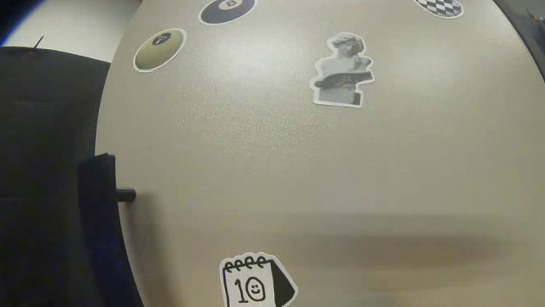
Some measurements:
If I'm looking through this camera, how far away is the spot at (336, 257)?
roughly 13.4 centimeters
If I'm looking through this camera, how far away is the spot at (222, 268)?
roughly 14.1 centimeters
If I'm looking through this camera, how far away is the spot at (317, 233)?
roughly 14.0 centimeters
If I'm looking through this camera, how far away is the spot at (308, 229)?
roughly 14.1 centimeters
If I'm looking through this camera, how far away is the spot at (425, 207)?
roughly 13.5 centimeters
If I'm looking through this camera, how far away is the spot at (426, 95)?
roughly 16.0 centimeters
